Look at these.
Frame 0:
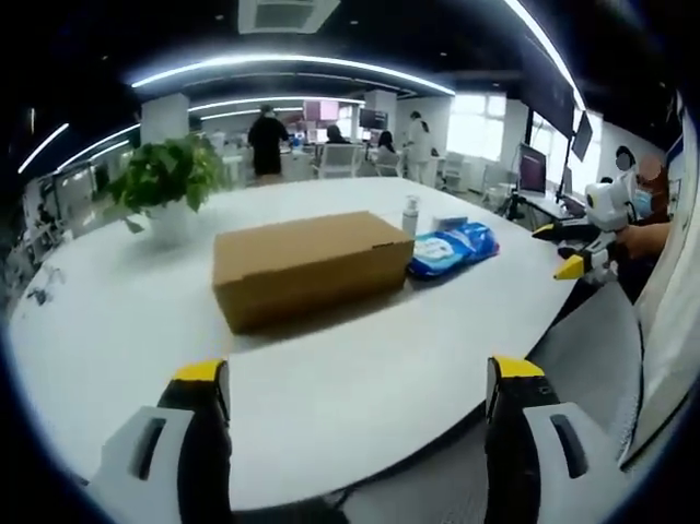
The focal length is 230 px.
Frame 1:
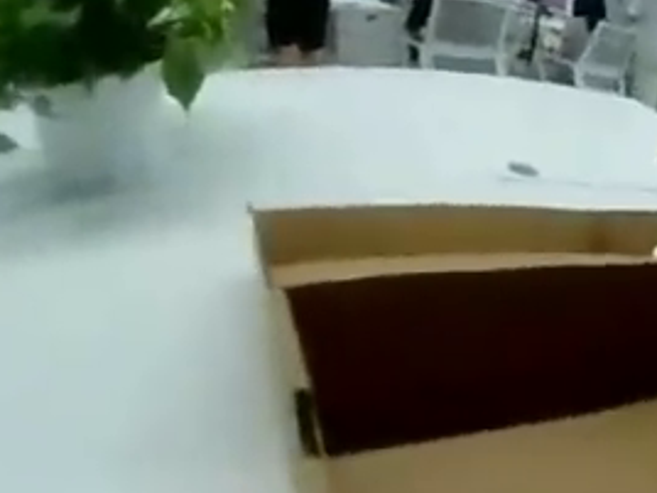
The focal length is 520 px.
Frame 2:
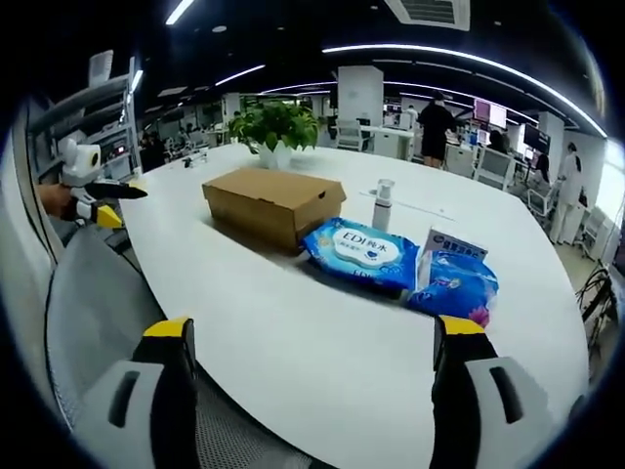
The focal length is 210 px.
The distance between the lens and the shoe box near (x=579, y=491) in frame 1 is 0.220 metres.
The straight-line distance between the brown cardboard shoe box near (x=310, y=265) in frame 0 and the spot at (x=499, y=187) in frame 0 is 2.704 metres.
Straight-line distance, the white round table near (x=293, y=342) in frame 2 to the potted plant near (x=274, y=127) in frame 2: 0.723 metres.
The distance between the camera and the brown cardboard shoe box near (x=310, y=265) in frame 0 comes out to 0.283 metres.
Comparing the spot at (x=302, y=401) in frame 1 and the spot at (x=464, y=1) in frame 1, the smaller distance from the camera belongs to the spot at (x=302, y=401) in frame 1.
